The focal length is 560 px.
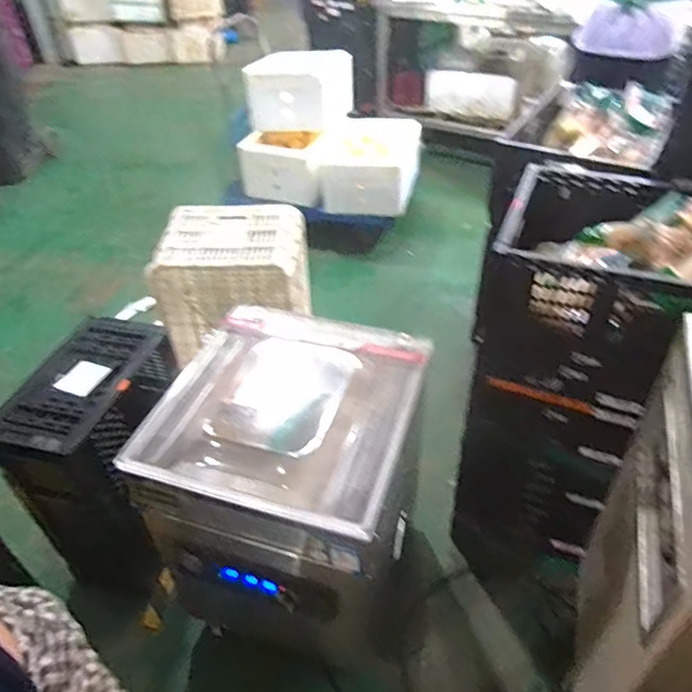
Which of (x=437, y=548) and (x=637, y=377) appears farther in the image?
(x=437, y=548)

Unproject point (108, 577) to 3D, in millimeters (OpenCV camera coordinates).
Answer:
(-605, 590, 1442)

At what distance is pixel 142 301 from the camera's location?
239.1 centimetres

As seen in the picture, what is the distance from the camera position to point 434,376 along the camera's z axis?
2.014 metres

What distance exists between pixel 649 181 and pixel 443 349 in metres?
0.912

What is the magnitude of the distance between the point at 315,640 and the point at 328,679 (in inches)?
3.39

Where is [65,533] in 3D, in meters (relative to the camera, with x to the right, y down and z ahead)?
(-0.700, 0.469, 1.410)

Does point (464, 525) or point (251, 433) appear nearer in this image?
point (251, 433)

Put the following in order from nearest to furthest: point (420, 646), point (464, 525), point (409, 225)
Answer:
point (420, 646) → point (464, 525) → point (409, 225)

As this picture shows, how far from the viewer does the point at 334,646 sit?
1.325 metres

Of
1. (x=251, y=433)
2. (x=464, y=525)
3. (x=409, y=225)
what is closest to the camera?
(x=251, y=433)

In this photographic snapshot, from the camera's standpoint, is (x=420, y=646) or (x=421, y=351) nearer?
(x=421, y=351)

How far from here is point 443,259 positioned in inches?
97.60

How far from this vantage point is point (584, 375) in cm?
109.6

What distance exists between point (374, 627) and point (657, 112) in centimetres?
166.8

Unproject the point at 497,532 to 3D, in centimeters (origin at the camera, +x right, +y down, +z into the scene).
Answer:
(38.6, 47.6, 143.8)

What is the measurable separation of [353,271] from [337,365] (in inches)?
57.61

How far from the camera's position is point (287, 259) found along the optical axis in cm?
165.0

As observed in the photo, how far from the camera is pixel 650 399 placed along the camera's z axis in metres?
1.046

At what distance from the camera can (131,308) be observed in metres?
2.395

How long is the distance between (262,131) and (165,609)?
209.1cm

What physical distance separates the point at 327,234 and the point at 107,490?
1.552 m

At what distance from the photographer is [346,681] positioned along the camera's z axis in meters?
1.284
